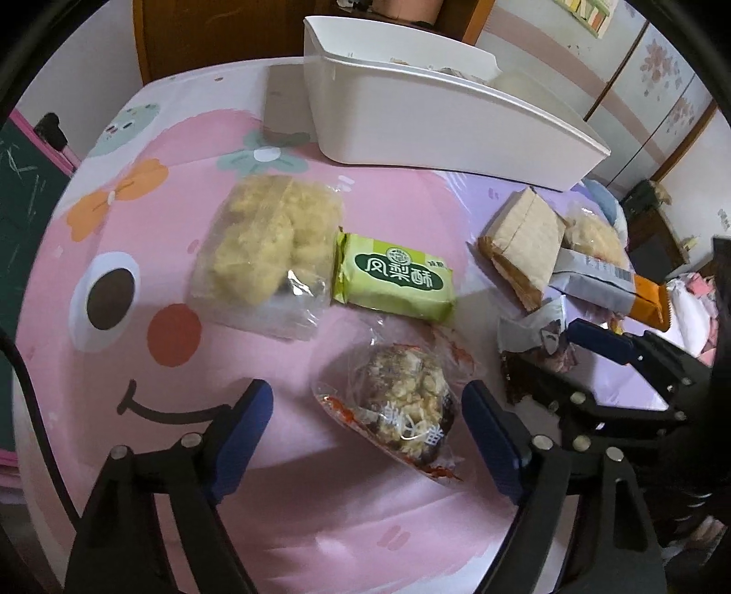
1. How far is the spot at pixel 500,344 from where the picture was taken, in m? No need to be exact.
0.15 metres
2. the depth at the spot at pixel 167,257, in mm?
136 millimetres
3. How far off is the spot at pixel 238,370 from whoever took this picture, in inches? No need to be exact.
5 inches
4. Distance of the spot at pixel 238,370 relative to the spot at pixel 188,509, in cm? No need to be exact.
8 centimetres
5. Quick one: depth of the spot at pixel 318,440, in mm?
116 millimetres
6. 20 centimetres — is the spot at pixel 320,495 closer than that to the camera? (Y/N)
Y
